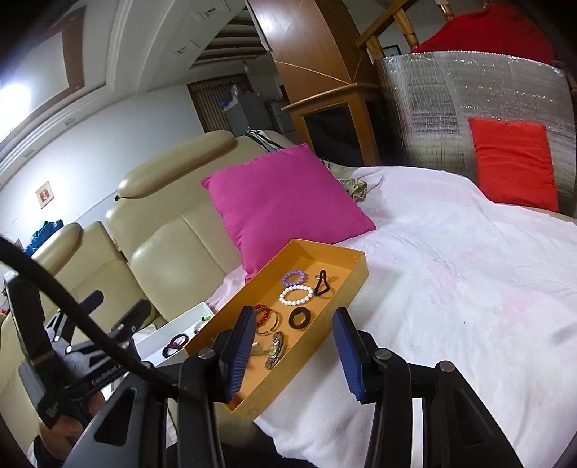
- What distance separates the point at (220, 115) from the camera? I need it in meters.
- The depth is 3.553 meters.
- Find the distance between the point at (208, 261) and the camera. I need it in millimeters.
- Depth: 596 millimeters.
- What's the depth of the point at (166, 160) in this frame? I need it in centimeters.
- Maybe 63.2 centimeters.
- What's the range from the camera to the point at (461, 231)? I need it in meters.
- I'd estimate 0.444 meters.
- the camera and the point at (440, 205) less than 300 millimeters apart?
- no
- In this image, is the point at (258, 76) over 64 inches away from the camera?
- yes
